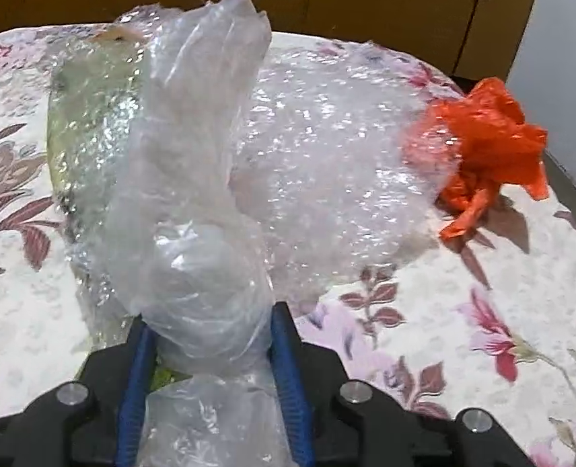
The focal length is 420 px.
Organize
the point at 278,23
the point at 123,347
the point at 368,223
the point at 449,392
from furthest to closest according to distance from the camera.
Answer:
1. the point at 278,23
2. the point at 368,223
3. the point at 449,392
4. the point at 123,347

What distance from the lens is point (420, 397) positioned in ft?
0.523

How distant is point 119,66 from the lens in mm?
156

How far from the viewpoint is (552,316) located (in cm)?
21.0

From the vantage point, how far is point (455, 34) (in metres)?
1.678

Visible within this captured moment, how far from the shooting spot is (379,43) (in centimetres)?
166.3

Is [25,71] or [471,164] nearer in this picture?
[471,164]

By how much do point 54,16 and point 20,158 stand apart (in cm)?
150.1

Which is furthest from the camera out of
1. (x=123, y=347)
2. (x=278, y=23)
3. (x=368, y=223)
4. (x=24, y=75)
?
(x=278, y=23)

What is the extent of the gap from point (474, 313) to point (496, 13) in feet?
6.603

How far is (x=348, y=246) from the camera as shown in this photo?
0.211m

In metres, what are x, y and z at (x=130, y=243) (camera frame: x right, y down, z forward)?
(-0.040, 0.003, 0.101)

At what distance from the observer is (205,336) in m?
0.101

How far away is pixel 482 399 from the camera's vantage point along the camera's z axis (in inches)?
6.44

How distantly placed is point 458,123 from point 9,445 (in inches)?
10.39

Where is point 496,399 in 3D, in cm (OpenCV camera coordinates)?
(10.0, 7.6, 16.5)

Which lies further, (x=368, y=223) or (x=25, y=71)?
(x=25, y=71)

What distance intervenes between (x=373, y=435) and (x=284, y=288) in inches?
4.69

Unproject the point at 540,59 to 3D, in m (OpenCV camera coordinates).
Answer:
(1.299, -0.817, 1.638)

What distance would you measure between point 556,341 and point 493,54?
2.061 metres

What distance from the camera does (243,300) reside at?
0.105 meters

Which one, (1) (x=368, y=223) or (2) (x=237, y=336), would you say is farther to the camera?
(1) (x=368, y=223)
